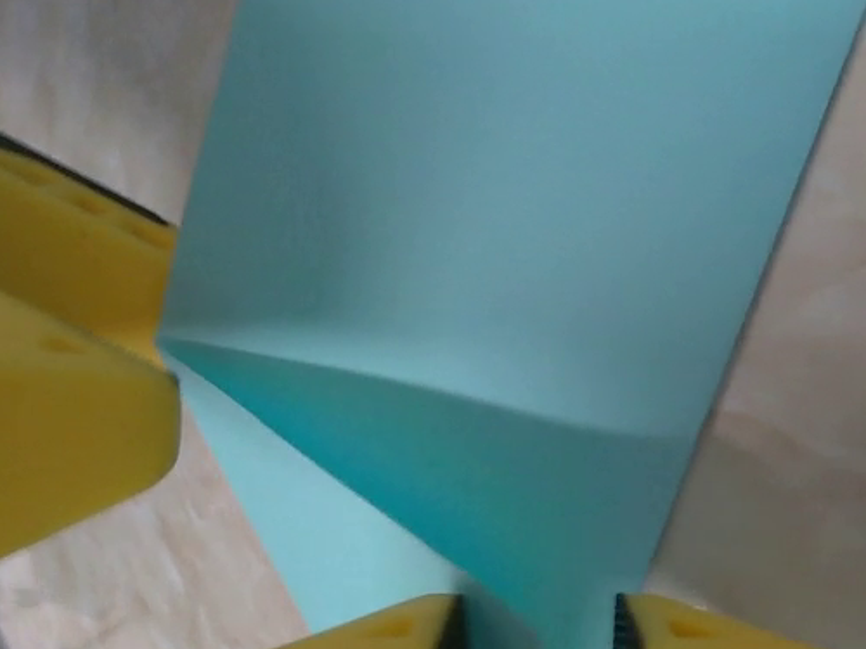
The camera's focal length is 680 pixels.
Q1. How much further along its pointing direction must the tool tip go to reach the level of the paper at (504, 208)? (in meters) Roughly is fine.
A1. 0.06 m.

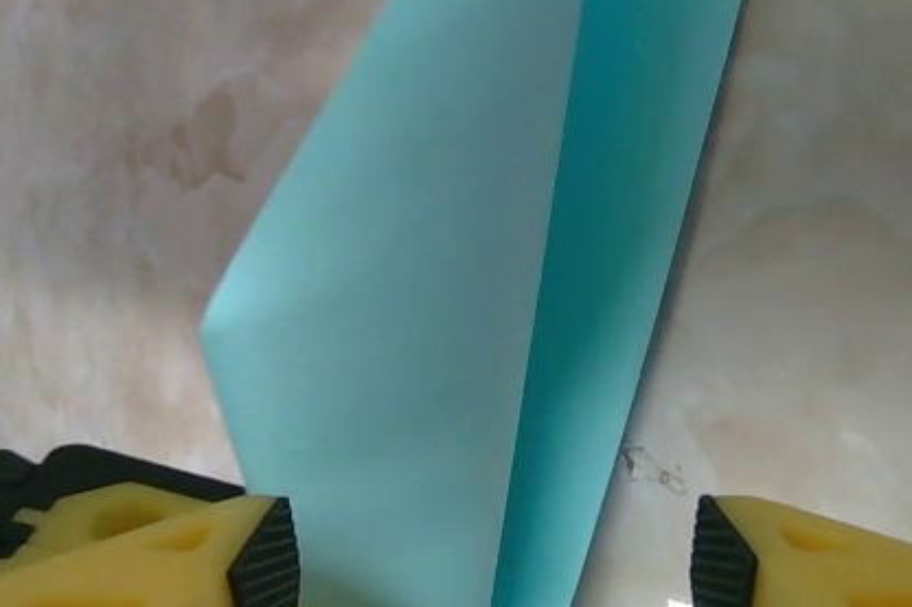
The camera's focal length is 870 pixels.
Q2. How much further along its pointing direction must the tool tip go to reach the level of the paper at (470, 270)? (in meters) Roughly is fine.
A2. 0.03 m.

